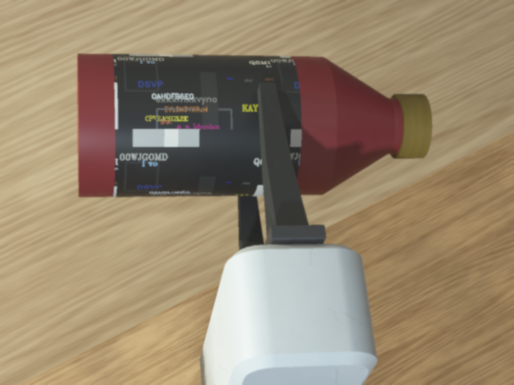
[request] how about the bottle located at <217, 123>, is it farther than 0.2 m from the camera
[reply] yes
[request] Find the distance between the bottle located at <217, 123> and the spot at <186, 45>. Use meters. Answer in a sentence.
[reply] Measured point to point, the bottle located at <217, 123> and the spot at <186, 45> are 1.45 m apart.
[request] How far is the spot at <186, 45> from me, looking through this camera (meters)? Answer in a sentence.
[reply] Along the camera's viewing axis, the spot at <186, 45> is 1.90 m out.
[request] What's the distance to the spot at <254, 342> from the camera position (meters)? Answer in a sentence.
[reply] Along the camera's viewing axis, the spot at <254, 342> is 0.39 m out.
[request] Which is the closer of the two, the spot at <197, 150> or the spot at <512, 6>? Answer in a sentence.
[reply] Of the spot at <197, 150> and the spot at <512, 6>, nearest the camera position is the spot at <197, 150>.
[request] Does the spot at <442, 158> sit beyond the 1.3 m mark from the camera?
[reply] yes
